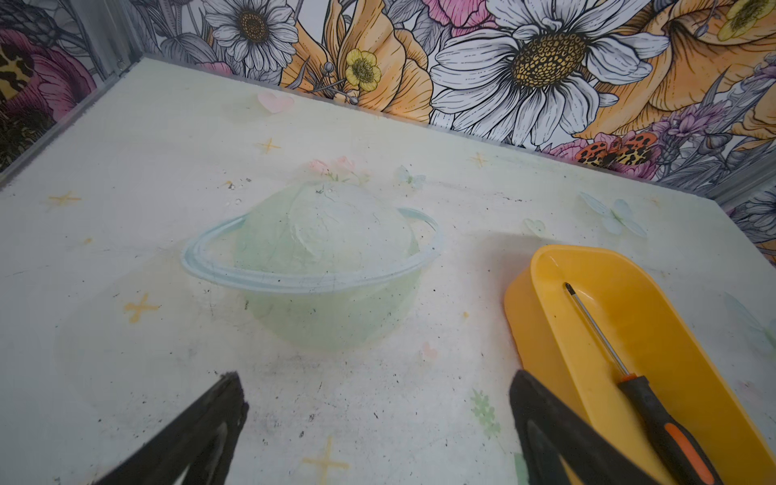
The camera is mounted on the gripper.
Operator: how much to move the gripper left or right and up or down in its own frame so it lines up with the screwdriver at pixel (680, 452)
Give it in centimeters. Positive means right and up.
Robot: [27.1, -18.3]
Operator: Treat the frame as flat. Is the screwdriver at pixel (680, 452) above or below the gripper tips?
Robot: below
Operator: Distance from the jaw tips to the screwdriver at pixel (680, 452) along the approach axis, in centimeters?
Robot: 7.2
